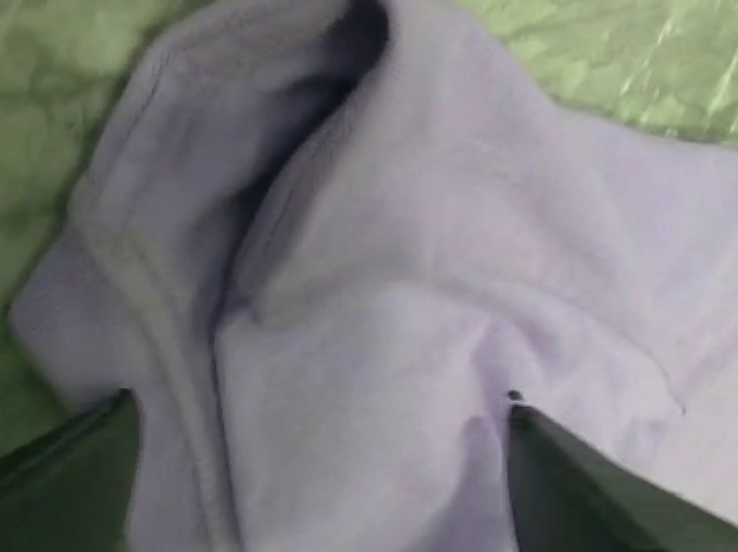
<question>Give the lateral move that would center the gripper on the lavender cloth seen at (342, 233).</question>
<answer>right: 0.4 centimeters</answer>
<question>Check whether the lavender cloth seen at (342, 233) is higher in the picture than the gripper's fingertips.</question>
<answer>yes</answer>
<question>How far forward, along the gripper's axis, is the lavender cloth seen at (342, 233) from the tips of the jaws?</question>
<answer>about 2.4 centimeters</answer>
